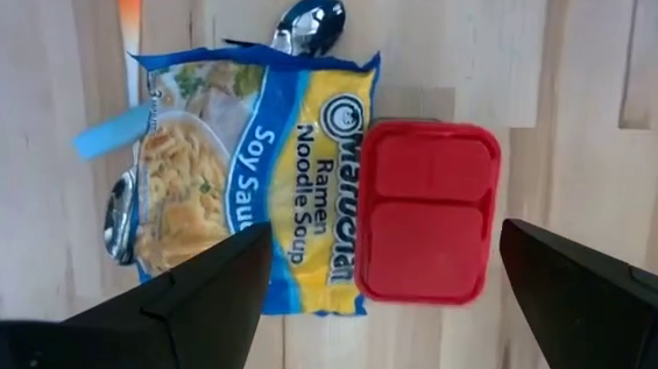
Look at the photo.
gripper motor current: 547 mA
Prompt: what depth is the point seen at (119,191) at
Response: 200 mm

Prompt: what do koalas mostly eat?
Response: koalas mostly eat eucalyptus leaves.

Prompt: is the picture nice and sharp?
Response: not really, it's a bit soft and blurry, though the big print is still readable.

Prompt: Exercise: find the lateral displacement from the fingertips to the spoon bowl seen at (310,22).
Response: 36 mm to the left

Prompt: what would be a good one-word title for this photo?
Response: ramen

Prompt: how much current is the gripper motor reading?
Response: 547 mA

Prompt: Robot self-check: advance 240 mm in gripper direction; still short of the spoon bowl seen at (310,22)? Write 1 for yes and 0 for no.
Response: 0

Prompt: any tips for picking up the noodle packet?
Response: grip it gently by an edge so the noodles inside don't get crushed.

